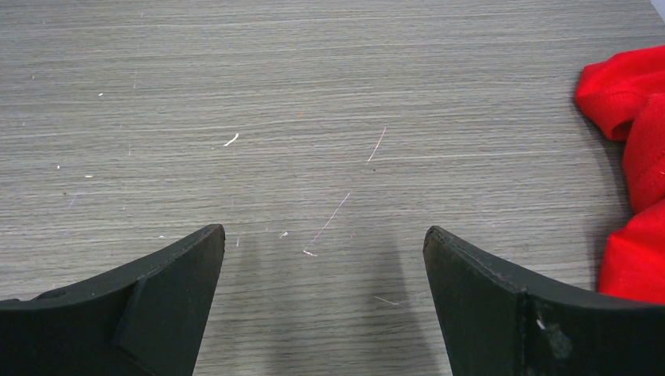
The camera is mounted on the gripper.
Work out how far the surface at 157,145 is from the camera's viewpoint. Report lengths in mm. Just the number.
215
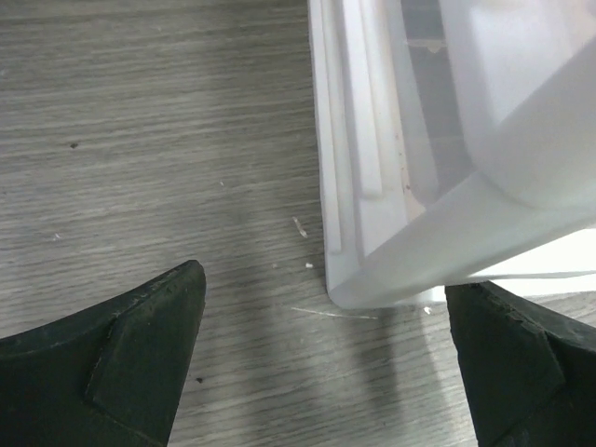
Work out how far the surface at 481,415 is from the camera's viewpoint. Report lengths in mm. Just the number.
109
